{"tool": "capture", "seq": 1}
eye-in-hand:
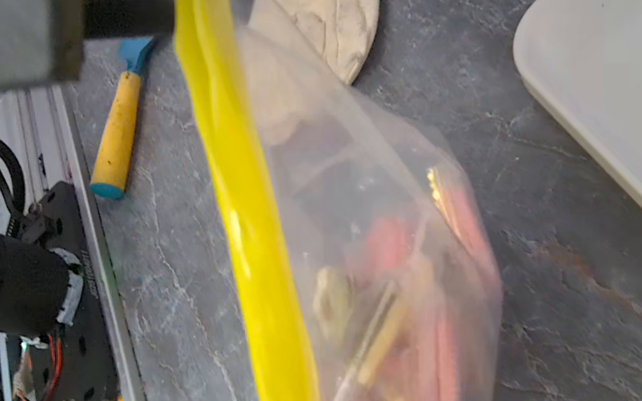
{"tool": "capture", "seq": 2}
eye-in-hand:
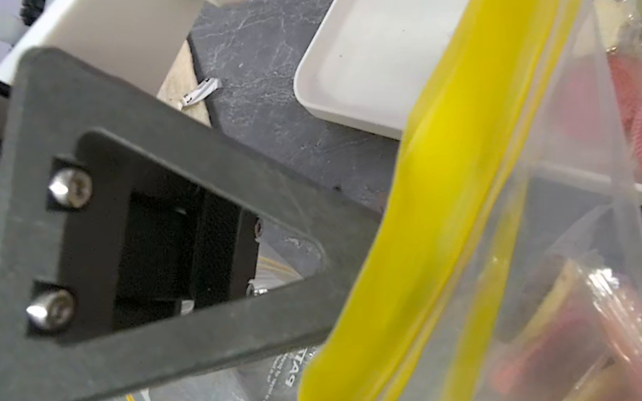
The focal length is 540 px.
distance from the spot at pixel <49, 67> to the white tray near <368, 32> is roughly 31.9 cm
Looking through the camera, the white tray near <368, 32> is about 39.4 cm away.
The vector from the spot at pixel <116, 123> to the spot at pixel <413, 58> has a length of 28.9 cm.
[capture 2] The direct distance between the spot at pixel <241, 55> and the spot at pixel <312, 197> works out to 40.4 cm.
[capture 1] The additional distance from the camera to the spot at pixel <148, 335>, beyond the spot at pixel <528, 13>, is 9.0 cm.
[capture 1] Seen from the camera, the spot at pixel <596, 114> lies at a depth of 25.4 cm.
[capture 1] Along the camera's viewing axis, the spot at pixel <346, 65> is 32.7 cm out.
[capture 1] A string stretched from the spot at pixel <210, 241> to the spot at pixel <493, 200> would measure 18.2 cm.
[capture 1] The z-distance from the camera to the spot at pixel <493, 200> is 26.9 cm.
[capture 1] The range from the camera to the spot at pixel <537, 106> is 27.4 cm.
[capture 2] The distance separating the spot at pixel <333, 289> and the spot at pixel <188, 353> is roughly 2.9 cm.
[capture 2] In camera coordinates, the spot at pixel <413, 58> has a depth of 36.3 cm.
